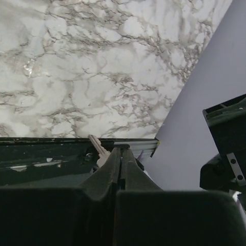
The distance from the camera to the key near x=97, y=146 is 64.3 cm.
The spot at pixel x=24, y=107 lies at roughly 43.7 cm from the camera.
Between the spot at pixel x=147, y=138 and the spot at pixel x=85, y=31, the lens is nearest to the spot at pixel x=85, y=31.
